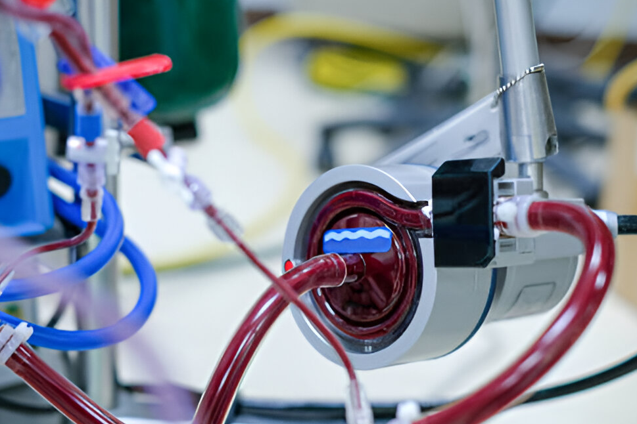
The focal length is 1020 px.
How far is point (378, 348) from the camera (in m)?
0.474
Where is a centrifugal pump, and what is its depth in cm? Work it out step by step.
Location: (423, 258)
Opposite edges: (283, 258), (611, 225)
Apparent size = √((611 − 283)² + (258 − 225)²) = 330 px
Real size ≈ 15.0 cm
Depth = focal length × real size ÷ apparent size = 1020 × 15.0 ÷ 330 = 46.4 cm
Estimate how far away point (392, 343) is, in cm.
46.5
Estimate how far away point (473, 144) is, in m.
0.500
